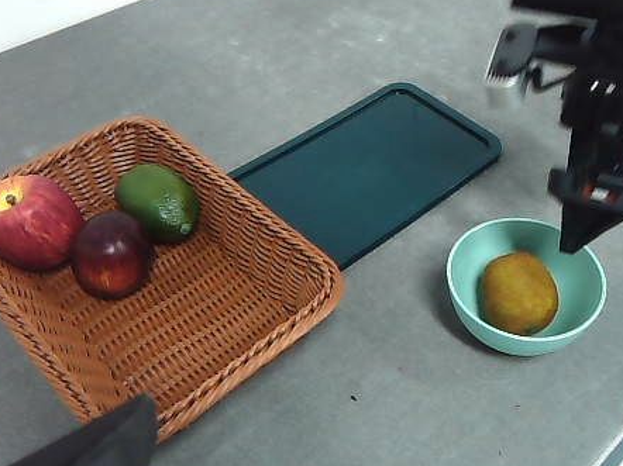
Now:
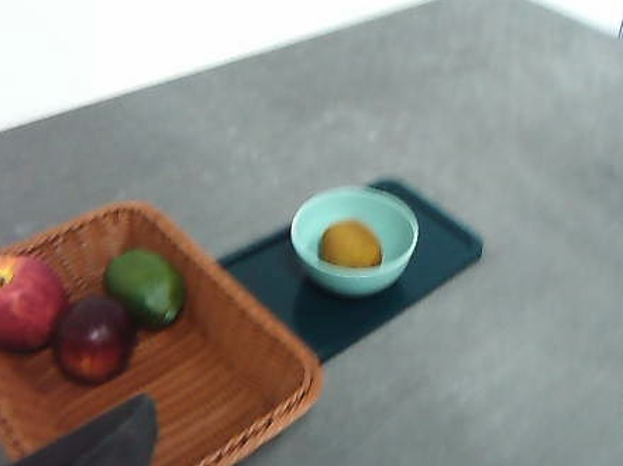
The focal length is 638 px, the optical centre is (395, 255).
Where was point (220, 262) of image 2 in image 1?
[232, 174]
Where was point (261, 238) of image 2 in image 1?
[273, 148]
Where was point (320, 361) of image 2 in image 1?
[340, 266]
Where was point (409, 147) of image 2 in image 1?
[420, 48]
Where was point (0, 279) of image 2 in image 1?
[11, 198]
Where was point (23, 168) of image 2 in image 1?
[24, 89]
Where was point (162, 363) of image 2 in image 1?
[183, 275]
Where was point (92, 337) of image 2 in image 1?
[109, 252]
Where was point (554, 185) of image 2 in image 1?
hidden
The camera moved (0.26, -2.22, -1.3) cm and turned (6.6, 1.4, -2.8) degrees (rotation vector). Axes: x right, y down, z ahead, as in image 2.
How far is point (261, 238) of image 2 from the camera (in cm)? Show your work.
In image 1: (273, 148)
Lens distortion: small
Without the rotation = (273, 148) rotated by (-6.6, -1.4, 2.8) degrees = (262, 216)
Shift in y = 216 - 238 = -22 px
Pixels from centre = 216 - 255 = -39 px
Depth = (focal length * move down - pixels from centre * move ahead) / shift = (638 * (-2.22) - (-39) * (-1.3)) / (-22) = (-1416.36 - 50.7) / (-22) = -1467.06 / (-22) = 66.7 cm
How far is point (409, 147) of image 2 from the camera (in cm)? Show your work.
In image 1: (420, 48)
Lens distortion: small
Without the rotation = (420, 48) rotated by (-6.6, -1.4, 2.8) degrees = (412, 128)
Shift in y = 128 - 147 = -19 px
Pixels from centre = 128 - 255 = -127 px
Depth = (focal length * move down - pixels from centre * move ahead) / shift = (638 * (-2.22) - (-127) * (-1.3)) / (-19) = (-1416.36 - 165.1) / (-19) = -1581.46 / (-19) = 83.2 cm
